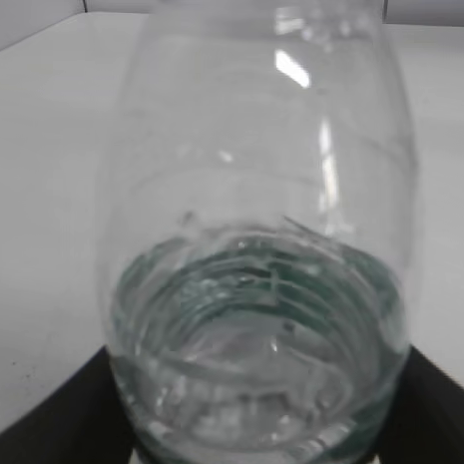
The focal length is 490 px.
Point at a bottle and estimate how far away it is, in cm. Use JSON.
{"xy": [258, 179], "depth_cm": 31.0}
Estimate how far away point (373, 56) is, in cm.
48.9
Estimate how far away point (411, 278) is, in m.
0.236
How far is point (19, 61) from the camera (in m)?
0.524
